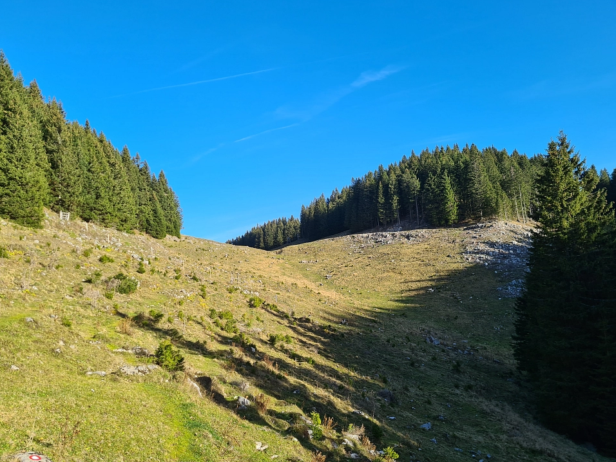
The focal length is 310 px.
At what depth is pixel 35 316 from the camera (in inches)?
550

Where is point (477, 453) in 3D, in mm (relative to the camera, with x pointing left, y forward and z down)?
(-7996, 14623, 10480)

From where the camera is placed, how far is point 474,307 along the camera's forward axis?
1819 inches

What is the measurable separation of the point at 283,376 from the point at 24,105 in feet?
134

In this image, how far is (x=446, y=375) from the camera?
80.8 ft

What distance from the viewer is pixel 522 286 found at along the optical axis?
48.2 m

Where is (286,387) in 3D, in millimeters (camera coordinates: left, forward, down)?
(1089, 15760, 7899)

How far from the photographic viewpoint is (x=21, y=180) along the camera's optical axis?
90.7 feet

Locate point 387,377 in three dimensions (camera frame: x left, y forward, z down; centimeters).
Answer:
(-556, 2180, 1023)

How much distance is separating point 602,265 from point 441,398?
1283cm

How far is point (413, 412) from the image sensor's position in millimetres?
17751

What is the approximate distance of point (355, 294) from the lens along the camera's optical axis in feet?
179

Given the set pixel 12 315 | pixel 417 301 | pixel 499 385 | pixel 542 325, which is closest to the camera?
pixel 12 315

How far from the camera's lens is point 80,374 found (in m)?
11.0

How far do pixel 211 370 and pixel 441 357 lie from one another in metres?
22.2

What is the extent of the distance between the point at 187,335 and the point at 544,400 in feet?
72.2

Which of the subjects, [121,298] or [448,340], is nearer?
[121,298]

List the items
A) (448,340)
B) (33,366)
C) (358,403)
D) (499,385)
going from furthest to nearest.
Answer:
(448,340) > (499,385) > (358,403) > (33,366)

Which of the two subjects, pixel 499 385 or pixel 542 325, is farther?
pixel 499 385

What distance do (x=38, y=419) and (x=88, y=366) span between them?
3.99 metres

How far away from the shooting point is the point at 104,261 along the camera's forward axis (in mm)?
25011

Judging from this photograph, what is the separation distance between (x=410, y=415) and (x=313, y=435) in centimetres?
803

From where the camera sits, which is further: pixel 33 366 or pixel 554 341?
pixel 554 341
